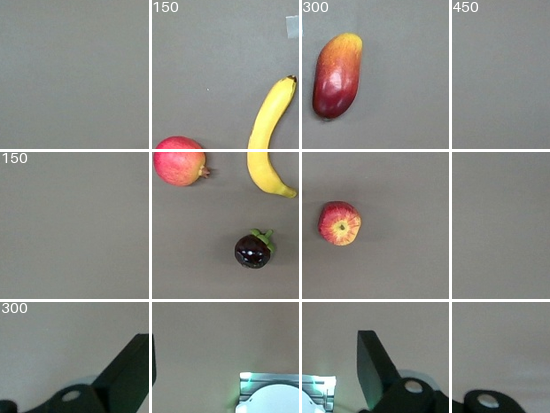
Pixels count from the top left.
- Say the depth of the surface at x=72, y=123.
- Close to 0.568 meters.
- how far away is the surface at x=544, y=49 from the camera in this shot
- It's about 0.504 meters away.
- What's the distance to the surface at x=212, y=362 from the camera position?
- About 0.696 meters from the camera.
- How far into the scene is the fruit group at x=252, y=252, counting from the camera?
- Around 0.564 meters.
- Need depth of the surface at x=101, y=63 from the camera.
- It's 0.539 meters away.
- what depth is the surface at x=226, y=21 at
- I'd estimate 0.513 meters.
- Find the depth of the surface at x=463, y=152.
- Around 0.552 meters.
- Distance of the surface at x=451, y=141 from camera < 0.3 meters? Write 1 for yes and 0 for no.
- 0
